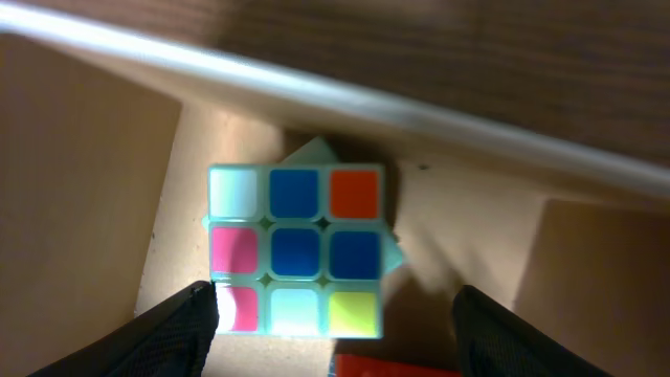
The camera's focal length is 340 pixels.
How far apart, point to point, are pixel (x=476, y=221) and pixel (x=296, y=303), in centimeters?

Close to 10.0 centimeters.

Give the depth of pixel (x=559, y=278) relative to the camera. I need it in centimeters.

It's 16.0 centimeters away.

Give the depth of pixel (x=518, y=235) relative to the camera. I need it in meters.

Estimated at 0.161 meters.

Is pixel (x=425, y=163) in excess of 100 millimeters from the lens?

Yes.

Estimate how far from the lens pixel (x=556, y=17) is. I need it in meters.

Roughly 0.157 meters from the viewpoint.

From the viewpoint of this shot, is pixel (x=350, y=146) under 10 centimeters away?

No.

